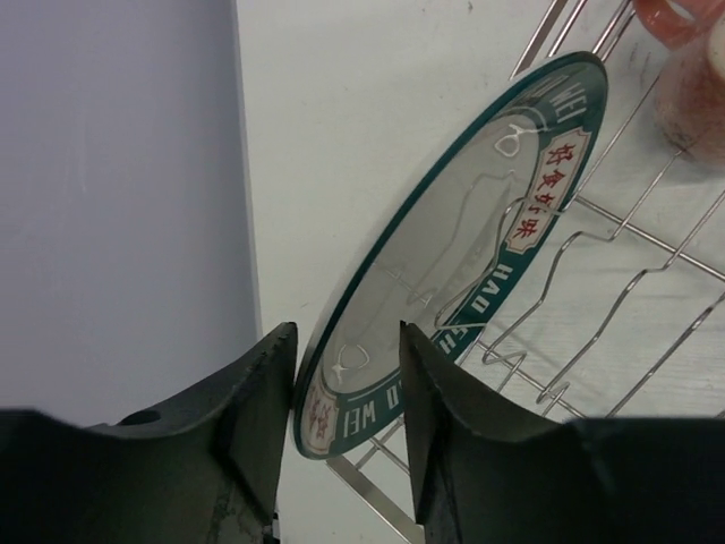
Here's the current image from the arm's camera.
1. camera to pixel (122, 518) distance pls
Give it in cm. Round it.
Depth: 4 cm.
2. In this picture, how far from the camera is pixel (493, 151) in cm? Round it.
Roughly 18 cm.
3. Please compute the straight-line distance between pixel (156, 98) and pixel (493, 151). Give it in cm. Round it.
Straight line: 30 cm.
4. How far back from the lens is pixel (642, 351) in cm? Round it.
I'd say 27 cm.
